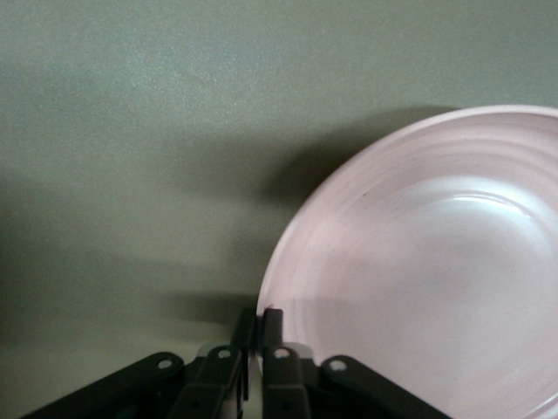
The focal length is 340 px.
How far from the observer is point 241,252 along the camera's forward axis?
0.17 metres

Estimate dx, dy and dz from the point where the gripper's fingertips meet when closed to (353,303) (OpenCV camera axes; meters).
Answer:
(0.048, -0.015, 0.012)

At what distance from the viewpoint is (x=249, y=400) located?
0.19 m

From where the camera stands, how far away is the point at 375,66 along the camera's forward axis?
0.15 m

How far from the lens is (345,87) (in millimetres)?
148

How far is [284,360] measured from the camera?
116 mm

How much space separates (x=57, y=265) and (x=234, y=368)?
113 mm

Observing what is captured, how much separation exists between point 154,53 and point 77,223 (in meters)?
0.09

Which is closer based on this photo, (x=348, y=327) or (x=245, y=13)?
(x=245, y=13)

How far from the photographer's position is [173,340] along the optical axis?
178mm

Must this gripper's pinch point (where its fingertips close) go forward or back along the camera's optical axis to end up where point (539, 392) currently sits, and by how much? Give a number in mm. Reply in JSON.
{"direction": "forward", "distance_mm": 22}

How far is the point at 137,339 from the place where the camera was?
17.7 cm

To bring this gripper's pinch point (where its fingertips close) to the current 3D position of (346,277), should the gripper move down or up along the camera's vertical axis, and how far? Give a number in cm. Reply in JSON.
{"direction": "up", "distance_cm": 3.0}

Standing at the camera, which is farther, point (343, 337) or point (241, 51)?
point (343, 337)

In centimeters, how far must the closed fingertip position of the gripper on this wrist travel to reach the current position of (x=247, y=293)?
2.4

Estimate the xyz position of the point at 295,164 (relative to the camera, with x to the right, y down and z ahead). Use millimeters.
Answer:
(6, -22, 157)

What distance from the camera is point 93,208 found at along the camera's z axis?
159 mm

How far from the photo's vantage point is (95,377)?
0.18 metres

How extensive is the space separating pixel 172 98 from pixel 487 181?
151 millimetres

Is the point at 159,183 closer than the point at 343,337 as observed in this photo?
Yes

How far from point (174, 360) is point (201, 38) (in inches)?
5.00

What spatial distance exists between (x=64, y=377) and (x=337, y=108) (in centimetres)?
20.0

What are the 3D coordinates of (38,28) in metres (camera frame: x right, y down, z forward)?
(-0.101, -0.077, 0.140)

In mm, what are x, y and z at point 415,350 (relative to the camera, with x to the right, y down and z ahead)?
(73, 75, 184)

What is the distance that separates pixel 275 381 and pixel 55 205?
0.13 m
